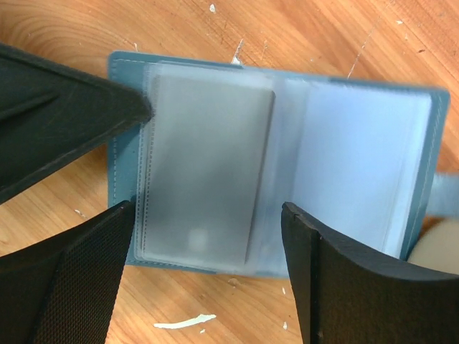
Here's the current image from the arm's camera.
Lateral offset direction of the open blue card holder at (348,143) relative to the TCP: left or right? Right.
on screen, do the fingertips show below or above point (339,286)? Above.
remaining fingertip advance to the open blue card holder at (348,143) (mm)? 25 mm.
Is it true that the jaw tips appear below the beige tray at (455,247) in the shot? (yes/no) No.
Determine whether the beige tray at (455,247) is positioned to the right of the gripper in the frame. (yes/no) Yes.
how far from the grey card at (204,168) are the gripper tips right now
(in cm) 2 cm.
